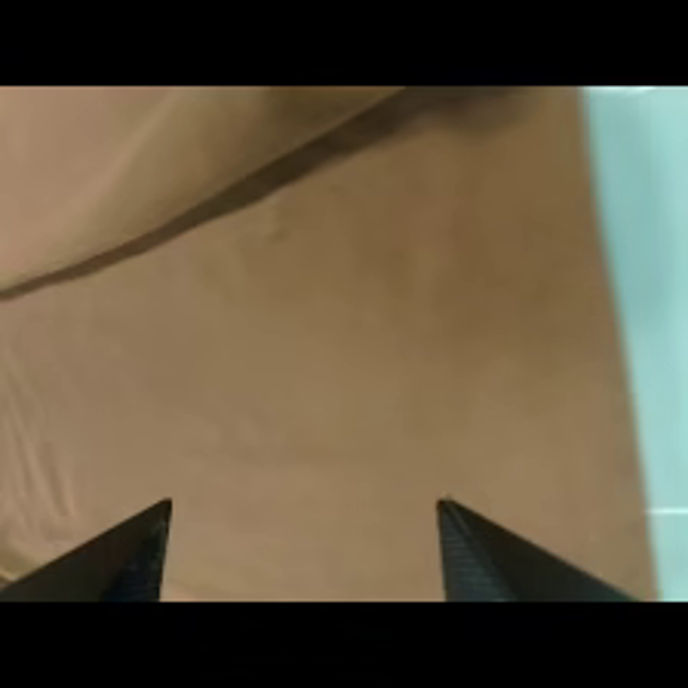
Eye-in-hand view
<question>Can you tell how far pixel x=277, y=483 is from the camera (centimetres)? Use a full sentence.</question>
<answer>From where the picture was taken, pixel x=277, y=483 is about 30.2cm away.</answer>
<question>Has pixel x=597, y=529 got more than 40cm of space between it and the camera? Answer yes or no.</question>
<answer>no</answer>
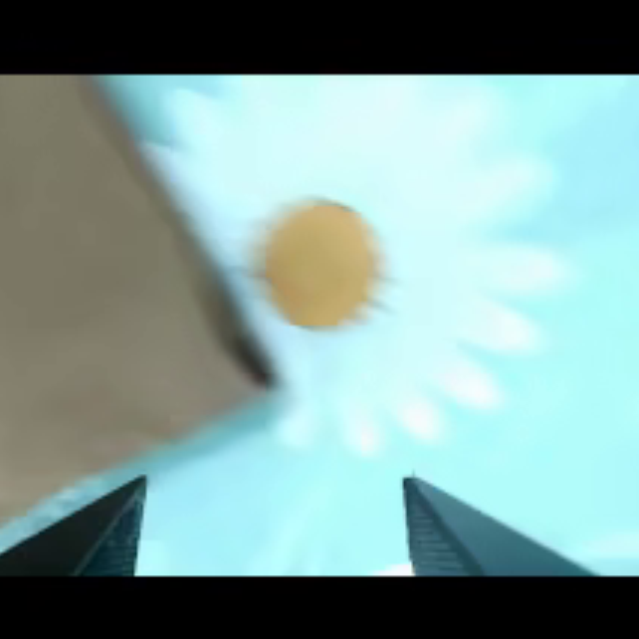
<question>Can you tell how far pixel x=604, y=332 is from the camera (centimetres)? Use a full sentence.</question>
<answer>From where the picture was taken, pixel x=604, y=332 is about 18.9cm away.</answer>
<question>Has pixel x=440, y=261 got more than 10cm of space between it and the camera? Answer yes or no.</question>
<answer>yes</answer>
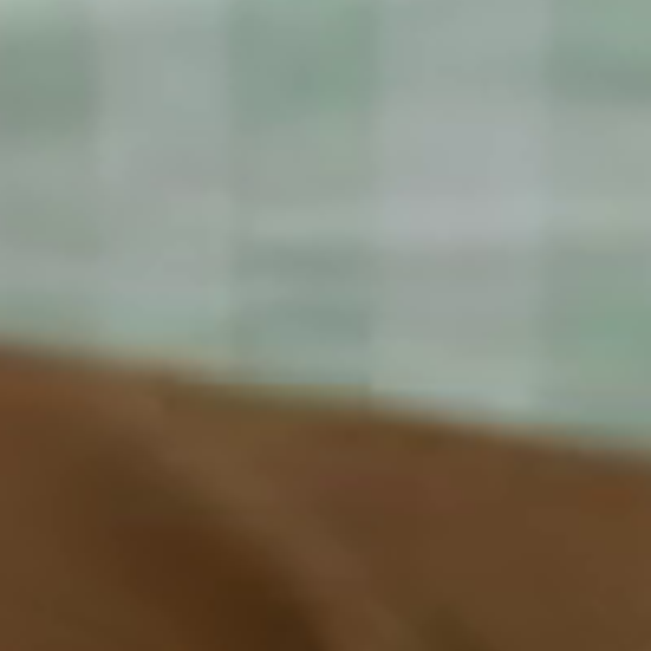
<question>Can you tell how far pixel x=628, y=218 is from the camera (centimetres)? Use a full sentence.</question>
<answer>From where the picture was taken, pixel x=628, y=218 is about 28.9cm away.</answer>
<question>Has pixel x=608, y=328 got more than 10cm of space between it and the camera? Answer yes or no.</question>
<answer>yes</answer>
